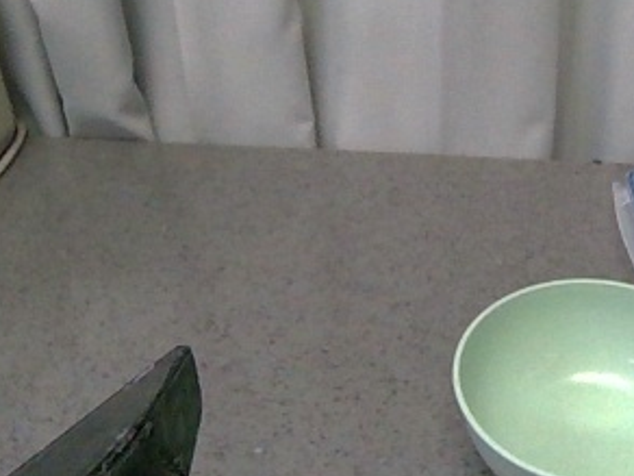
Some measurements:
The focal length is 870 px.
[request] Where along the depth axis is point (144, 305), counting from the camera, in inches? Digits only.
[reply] 22.2
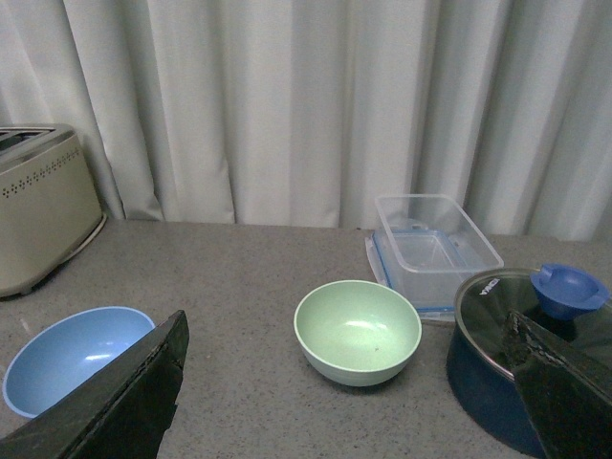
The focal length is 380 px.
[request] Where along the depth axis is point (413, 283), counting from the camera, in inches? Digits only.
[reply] 18.1
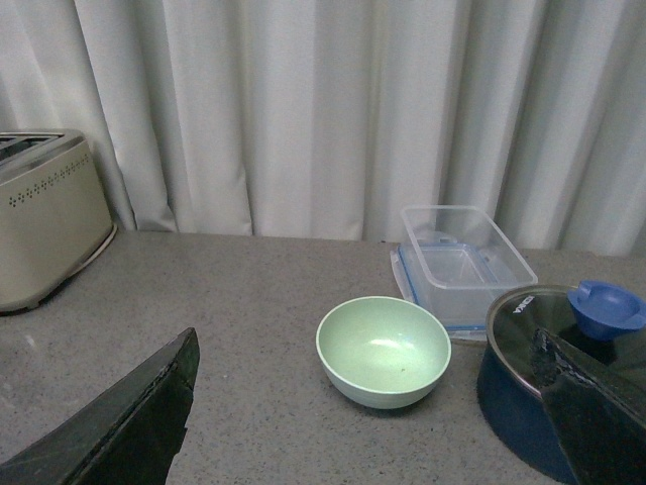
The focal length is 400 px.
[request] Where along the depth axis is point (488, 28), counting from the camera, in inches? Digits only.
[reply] 21.0
